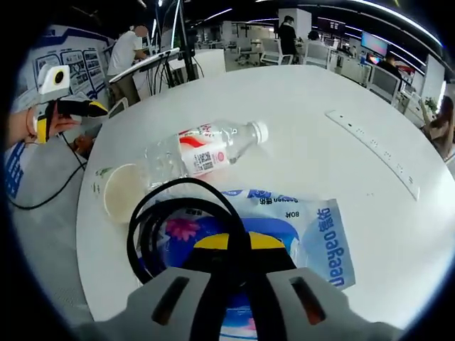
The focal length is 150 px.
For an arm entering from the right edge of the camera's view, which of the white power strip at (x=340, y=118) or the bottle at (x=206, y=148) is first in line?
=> the white power strip
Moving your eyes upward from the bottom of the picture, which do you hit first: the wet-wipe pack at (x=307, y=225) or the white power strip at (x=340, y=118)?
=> the wet-wipe pack
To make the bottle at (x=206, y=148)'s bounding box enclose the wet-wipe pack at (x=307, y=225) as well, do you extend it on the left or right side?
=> right
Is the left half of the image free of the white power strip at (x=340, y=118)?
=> yes
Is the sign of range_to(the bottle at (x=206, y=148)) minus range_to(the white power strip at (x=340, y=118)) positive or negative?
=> negative
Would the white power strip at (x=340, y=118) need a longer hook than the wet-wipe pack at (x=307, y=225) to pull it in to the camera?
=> yes
